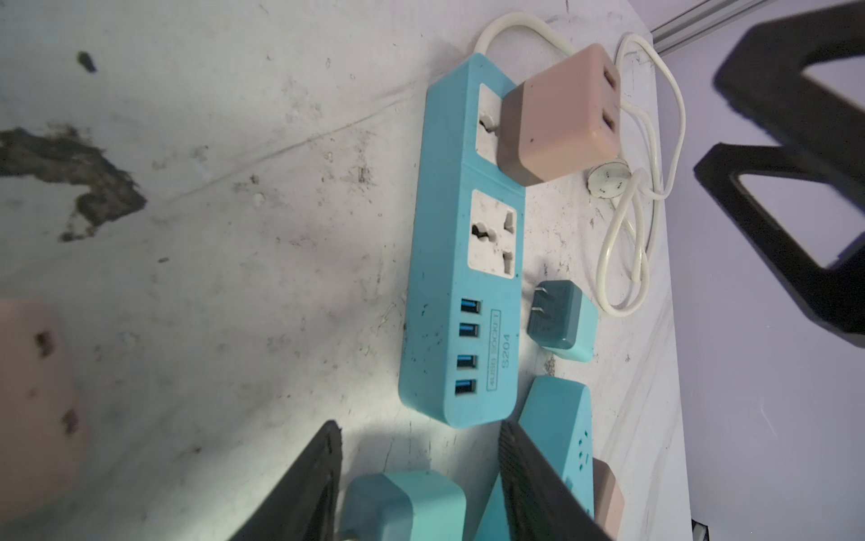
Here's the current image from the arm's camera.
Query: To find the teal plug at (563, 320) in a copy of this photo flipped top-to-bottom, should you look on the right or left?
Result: Right
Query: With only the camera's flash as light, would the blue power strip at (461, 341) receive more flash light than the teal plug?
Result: Yes
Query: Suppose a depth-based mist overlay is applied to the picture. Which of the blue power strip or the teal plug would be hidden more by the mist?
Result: The teal plug
